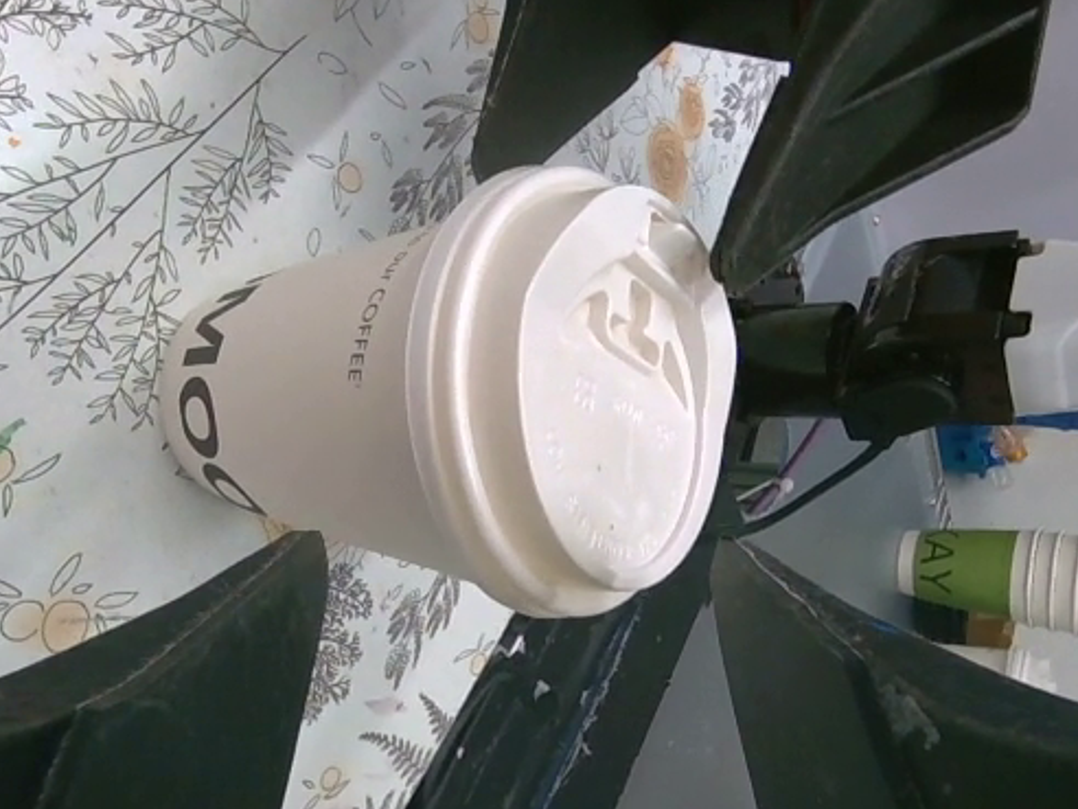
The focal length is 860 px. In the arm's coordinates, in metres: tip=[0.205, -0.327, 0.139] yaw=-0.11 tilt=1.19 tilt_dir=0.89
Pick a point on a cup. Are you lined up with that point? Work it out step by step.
Cup: pixel (483, 397)
Where the gripper would land if lowered vertically: (509, 554)
Gap right in the image ~ -0.011 m
Gap up in the image ~ 0.027 m
Image right, in the arm's axes = (cos(yaw), sin(yaw)) = (cos(-0.11), sin(-0.11)) = (0.994, -0.110)
Image up, in the arm's axes = (-sin(yaw), cos(yaw)) = (0.110, 0.994)
Move = gap right * image right + gap up * image up = -0.011 * (0.994, -0.110) + 0.027 * (0.110, 0.994) = (-0.008, 0.028) m
New position = tip + move = (0.205, -0.327) + (-0.008, 0.028) = (0.197, -0.299) m
Length of the move = sqrt((-0.008)**2 + 0.028**2) = 0.029 m
Lined up (within 0.02 m)? 0.029 >= 0.02, so no
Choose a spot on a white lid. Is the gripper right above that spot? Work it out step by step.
White lid: pixel (575, 354)
Where the gripper would land if lowered vertically: (509, 554)
Gap right in the image ~ 0.007 m
Gap up in the image ~ 0.035 m
Image right, in the arm's axes = (cos(yaw), sin(yaw)) = (cos(-0.11), sin(-0.11)) = (0.994, -0.110)
Image up, in the arm's axes = (-sin(yaw), cos(yaw)) = (0.110, 0.994)
Move = gap right * image right + gap up * image up = 0.007 * (0.994, -0.110) + 0.035 * (0.110, 0.994) = (0.011, 0.034) m
New position = tip + move = (0.205, -0.327) + (0.011, 0.034) = (0.216, -0.293) m
Length of the move = sqrt(0.011**2 + 0.034**2) = 0.036 m
Lined up (within 0.02 m)? 0.036 >= 0.02, so no
